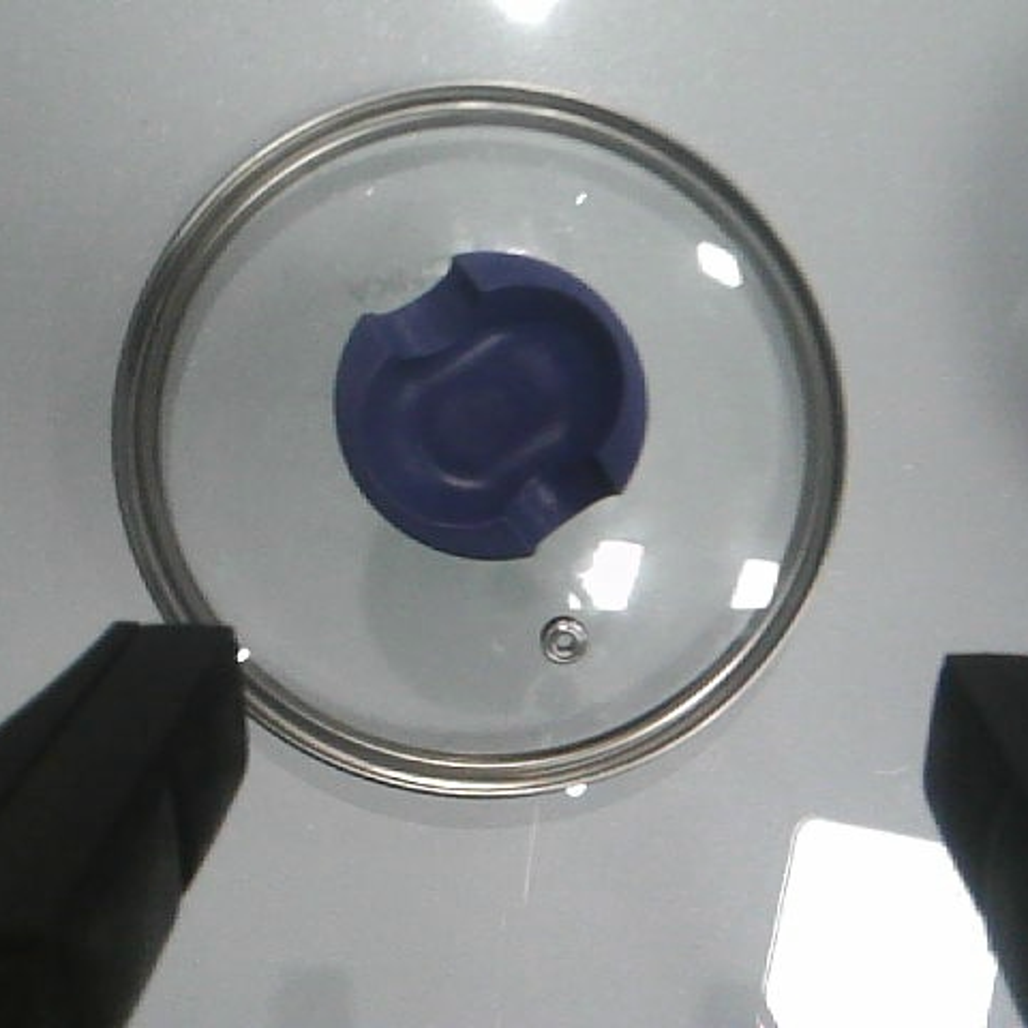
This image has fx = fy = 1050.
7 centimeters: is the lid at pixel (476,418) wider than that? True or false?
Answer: True.
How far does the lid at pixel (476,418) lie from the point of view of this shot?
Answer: Its depth is about 20.7 centimeters.
